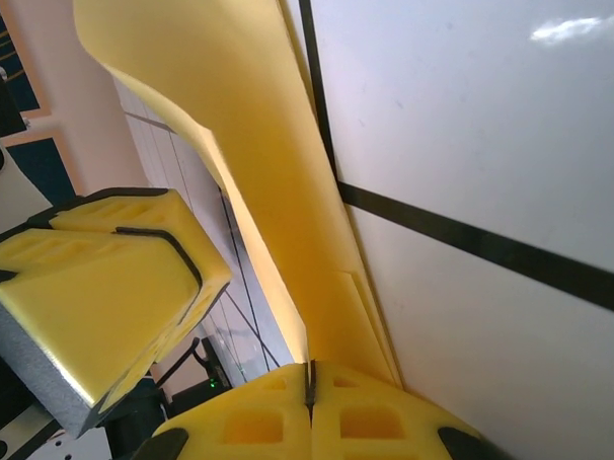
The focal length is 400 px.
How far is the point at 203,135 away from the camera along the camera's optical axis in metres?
0.087

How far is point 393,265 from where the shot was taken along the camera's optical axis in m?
0.068

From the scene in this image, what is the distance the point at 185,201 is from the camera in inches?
11.07

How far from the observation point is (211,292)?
107 millimetres

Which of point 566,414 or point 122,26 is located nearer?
point 566,414

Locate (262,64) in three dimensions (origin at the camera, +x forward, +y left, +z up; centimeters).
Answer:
(7.7, 0.8, 3.2)

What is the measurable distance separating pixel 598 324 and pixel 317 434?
4.1 centimetres

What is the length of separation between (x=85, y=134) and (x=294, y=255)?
25.10 inches

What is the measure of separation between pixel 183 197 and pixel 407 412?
0.250m

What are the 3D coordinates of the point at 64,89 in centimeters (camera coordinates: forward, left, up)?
(58.0, 35.5, 20.5)

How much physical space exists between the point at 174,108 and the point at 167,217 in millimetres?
28

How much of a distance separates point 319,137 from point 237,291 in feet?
0.511

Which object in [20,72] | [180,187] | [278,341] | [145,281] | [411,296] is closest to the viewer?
[411,296]

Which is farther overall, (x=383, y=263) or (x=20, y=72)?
(x=20, y=72)

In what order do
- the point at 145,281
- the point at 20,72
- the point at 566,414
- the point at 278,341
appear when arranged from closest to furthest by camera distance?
the point at 566,414 < the point at 145,281 < the point at 278,341 < the point at 20,72

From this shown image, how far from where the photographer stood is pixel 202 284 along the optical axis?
0.093 metres

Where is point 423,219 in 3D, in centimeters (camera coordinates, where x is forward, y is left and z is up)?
(5.7, -1.6, 0.1)

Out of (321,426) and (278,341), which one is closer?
(321,426)

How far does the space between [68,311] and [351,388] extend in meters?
0.062

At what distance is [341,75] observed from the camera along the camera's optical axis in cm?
6.3

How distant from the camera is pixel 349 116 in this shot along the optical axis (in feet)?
0.213

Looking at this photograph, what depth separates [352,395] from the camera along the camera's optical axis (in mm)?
73

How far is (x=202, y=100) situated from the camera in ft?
0.282
